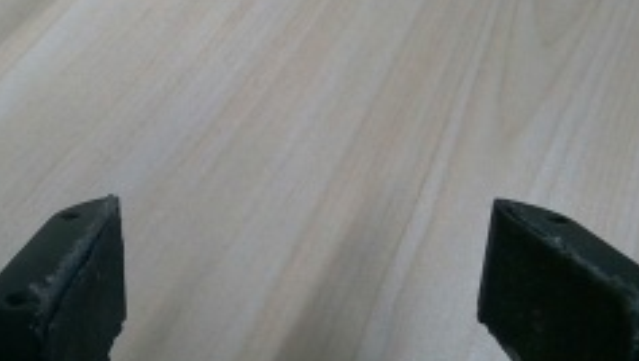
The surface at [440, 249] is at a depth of 146mm.
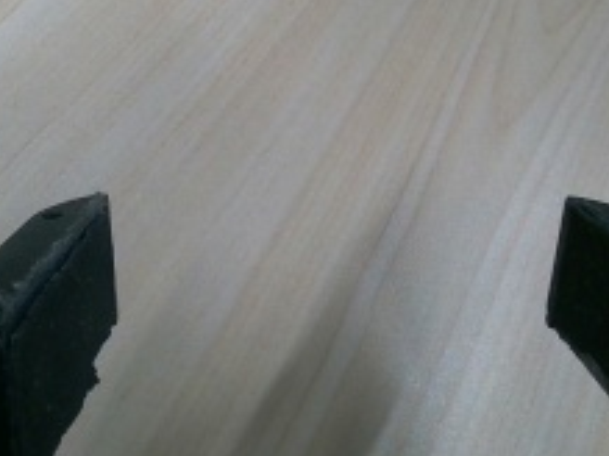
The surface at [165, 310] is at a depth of 128mm.
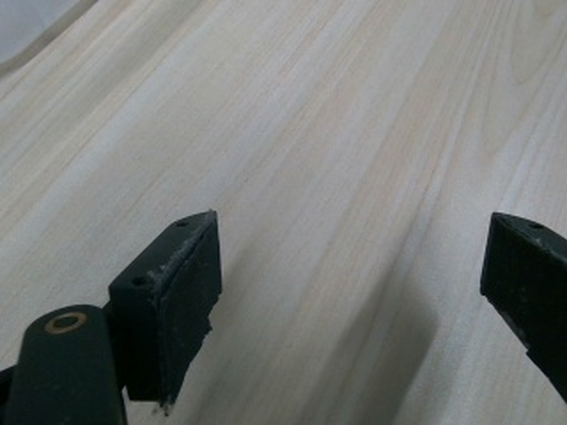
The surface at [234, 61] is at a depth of 144mm.
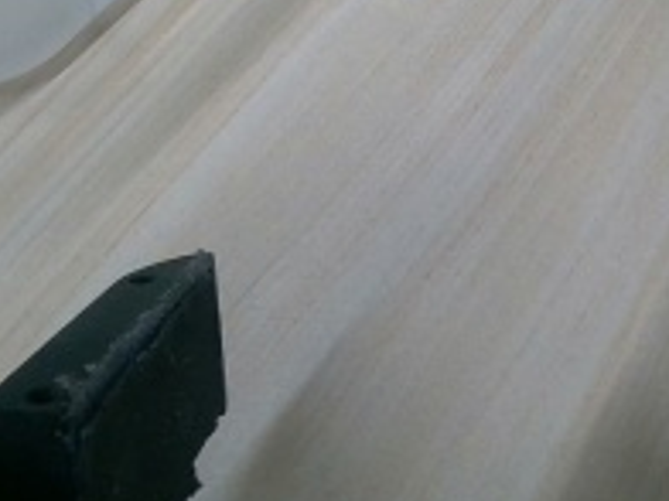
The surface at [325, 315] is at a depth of 127mm.
